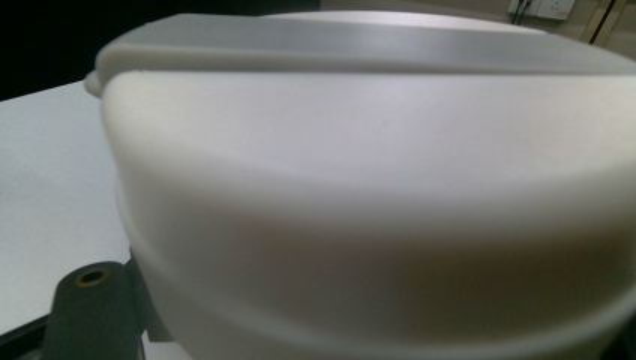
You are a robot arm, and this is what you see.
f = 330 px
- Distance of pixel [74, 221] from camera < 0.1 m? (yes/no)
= no
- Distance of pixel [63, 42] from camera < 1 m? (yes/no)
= yes
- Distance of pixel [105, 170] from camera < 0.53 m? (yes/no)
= yes
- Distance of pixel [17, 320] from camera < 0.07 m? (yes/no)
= no
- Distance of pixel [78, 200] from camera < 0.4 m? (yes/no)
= yes
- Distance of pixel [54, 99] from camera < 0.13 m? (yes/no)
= no
